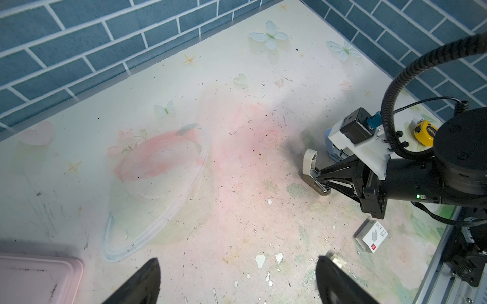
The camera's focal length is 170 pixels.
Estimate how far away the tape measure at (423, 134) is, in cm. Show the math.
Real size ≈ 5.6 cm
Opposite edges: (421, 143), (428, 121)
Apparent size = √((428 − 421)² + (143 − 121)²) = 23 px
Distance = focal length × real size ÷ apparent size = 170 × 5.6 ÷ 23 = 41.4 cm
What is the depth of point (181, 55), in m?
0.429
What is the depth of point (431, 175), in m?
0.198
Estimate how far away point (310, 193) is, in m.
0.359
